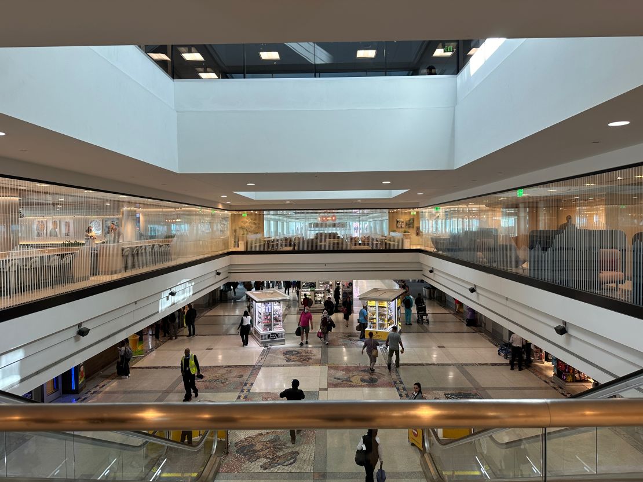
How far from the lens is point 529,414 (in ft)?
4.39

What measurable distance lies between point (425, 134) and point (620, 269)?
167 inches

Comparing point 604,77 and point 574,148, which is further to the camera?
point 574,148

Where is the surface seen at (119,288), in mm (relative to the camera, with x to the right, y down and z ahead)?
(-5051, 1185, 10164)

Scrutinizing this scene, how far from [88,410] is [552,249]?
9410 mm

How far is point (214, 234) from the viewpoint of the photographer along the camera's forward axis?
67.0 feet

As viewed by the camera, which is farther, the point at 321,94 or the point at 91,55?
the point at 321,94

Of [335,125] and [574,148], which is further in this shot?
[335,125]

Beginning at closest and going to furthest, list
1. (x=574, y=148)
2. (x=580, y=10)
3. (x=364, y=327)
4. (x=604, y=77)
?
1. (x=580, y=10)
2. (x=604, y=77)
3. (x=574, y=148)
4. (x=364, y=327)

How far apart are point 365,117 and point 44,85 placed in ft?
18.5

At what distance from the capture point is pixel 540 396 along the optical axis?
11.5m

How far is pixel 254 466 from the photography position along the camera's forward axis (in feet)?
5.28

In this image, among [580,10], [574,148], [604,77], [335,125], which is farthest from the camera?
[335,125]

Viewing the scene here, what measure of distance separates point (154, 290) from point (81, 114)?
7.93m

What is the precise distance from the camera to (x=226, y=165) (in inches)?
336

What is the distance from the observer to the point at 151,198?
12.9m

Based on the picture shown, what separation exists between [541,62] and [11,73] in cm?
619

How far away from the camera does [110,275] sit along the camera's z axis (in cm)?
1019

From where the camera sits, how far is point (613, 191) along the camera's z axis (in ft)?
22.6

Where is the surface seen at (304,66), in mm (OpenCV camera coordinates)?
(-377, -3864, 9000)

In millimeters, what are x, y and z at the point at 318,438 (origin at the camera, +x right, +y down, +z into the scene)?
(-9, 707, 1453)

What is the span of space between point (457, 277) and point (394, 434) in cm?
1504

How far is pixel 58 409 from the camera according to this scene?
135 centimetres
